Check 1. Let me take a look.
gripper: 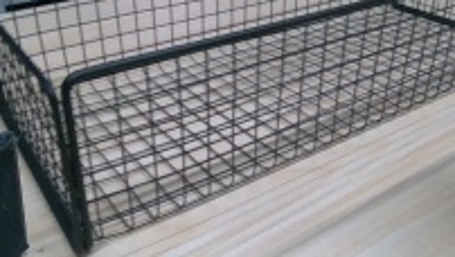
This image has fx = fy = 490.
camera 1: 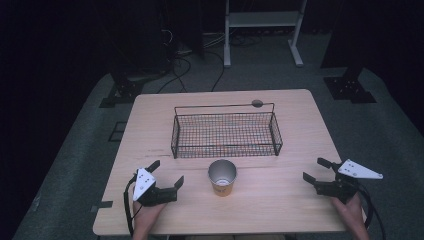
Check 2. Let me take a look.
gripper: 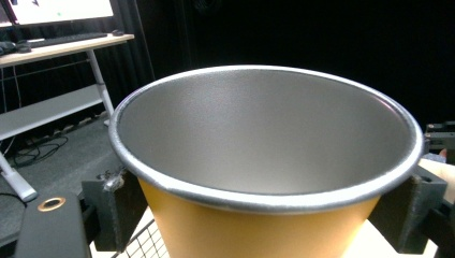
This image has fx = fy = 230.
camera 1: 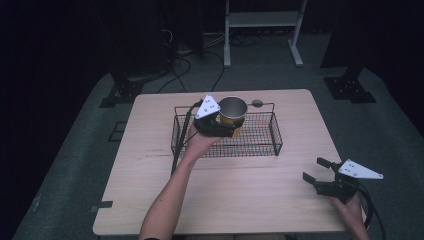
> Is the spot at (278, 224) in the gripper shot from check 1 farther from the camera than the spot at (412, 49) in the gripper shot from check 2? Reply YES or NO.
NO
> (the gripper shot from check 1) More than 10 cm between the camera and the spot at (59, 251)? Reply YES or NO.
YES
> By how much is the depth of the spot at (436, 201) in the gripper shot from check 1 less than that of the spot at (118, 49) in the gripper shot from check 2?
191.6 cm
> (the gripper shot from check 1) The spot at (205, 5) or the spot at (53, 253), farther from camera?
The spot at (205, 5)
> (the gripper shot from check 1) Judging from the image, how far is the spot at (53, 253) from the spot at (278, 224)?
9.7 cm
